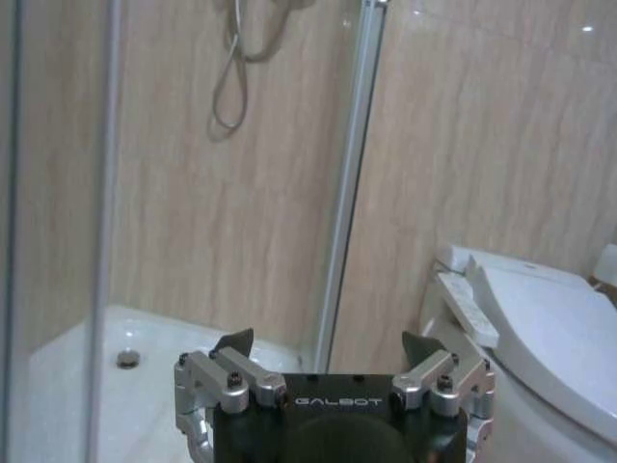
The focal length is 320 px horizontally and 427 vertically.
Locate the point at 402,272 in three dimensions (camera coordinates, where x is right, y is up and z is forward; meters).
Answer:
(0.358, -0.110, 1.250)

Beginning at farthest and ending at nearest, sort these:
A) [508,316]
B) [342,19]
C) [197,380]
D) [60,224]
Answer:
[342,19]
[60,224]
[508,316]
[197,380]

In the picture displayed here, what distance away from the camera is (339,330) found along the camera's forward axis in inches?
48.79

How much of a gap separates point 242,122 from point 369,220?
1.829 feet

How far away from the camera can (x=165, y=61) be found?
1.145 m

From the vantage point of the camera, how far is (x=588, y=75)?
1.203 meters

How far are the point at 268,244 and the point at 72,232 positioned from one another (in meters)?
0.637

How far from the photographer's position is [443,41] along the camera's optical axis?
117.5 centimetres

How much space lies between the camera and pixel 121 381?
963 millimetres

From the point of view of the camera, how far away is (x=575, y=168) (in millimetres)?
1239

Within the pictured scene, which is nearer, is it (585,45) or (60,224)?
(60,224)

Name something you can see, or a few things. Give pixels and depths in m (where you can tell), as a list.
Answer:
- hose [230, 72]: 1.158 m
- toilet [540, 329]: 0.785 m
- shower tray [71, 367]

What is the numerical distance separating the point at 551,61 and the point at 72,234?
1765mm

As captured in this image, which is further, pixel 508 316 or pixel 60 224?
pixel 60 224

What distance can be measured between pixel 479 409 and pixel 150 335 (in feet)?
4.033

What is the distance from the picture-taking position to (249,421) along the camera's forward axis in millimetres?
134

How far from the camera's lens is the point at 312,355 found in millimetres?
875

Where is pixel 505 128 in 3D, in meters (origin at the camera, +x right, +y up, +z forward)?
(0.749, 0.310, 1.216)
